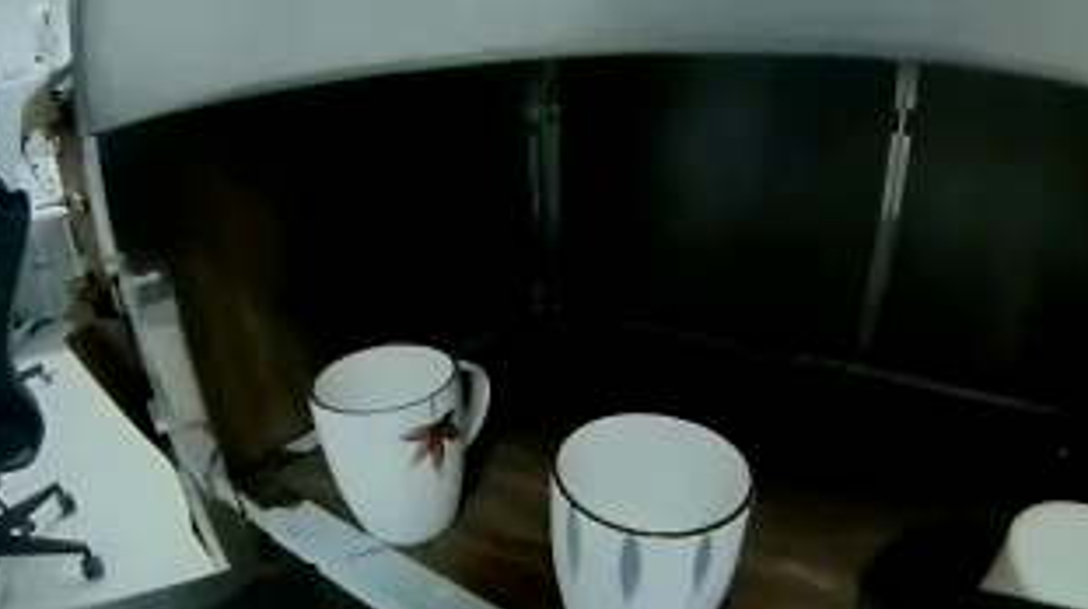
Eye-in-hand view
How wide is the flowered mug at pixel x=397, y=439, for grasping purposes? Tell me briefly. Just about 8.0 centimeters.
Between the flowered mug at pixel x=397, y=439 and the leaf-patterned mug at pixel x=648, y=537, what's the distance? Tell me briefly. Roughly 13.2 centimeters.
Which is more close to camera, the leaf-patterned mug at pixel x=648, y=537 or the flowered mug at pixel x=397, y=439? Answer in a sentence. The leaf-patterned mug is nearer.
